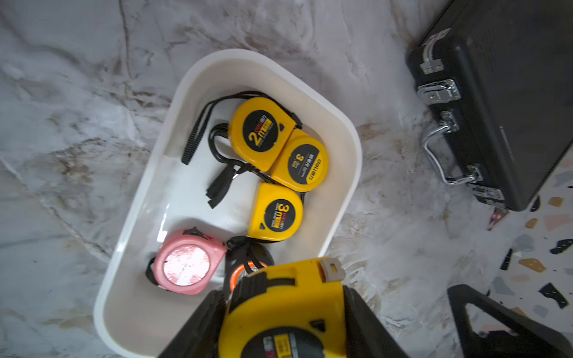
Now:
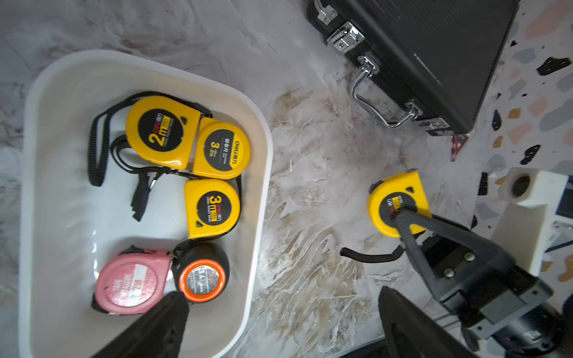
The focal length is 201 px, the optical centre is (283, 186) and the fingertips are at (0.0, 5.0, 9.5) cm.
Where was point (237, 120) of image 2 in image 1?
[323, 140]
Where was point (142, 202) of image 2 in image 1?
[221, 191]
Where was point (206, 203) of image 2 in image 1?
[274, 208]
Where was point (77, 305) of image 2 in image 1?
[134, 269]
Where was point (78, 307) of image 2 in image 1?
[134, 270]
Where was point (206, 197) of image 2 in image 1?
[276, 203]
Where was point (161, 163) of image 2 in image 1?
[250, 160]
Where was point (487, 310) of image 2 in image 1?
out of view
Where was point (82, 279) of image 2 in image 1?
[144, 246]
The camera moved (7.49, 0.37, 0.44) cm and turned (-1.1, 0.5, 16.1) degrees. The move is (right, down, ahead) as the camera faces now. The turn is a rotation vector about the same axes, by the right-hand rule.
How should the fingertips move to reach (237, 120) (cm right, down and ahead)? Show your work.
Same point in image 1: (323, 140)
Lens distortion: small
Without the rotation = (323, 140) rotated by (1.1, -0.5, -16.1) degrees = (306, 127)
Disparity in x = 306 − 237 = 69 px
Pixels from centre = 306 − 283 = 23 px
Depth = (focal length × move right − pixels from centre × move ahead) / disparity = (201 × 7.49 − 23 × 0.44) / 69 = (1505.49 − 10.12) / 69 = 1495.37 / 69 = 21.7 cm
Right of the camera ≈ -4.9 cm
Down from the camera ≈ -6.6 cm
From the fingertips = (right, down, depth) − fingertips = (-4.9, -6.6, 21.7) − (0.0, 5.0, 9.5) = (-4.9, -11.6, 12.2) cm
Between the fingers? no
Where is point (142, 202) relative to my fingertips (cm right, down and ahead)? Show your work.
Same point in image 1: (221, 191)
Lens distortion: small
Without the rotation = (221, 191) rotated by (1.1, -0.5, -16.1) degrees = (222, 204)
Disparity in x = 222 − 142 = 80 px
Pixels from centre = 222 − 283 = -61 px
Depth = (focal length × move right − pixels from centre × move ahead) / disparity = (201 × 7.49 − (-61) × 0.44) / 80 = (1505.49 − (-26.84)) / 80 = 1532.33 / 80 = 19.2 cm
Right of the camera = (x − centre x) × depth / focal length = (142 − 283) × 19.2 / 201 = -13.5 cm
Down from the camera = (y − centre y) × depth / focal length = (202 − 186) × 19.2 / 201 = 1.5 cm
From the fingertips = (right, down, depth) − fingertips = (-13.5, 1.5, 19.2) − (0.0, 5.0, 9.5) = (-13.5, -3.5, 9.7) cm
Between the fingers? no
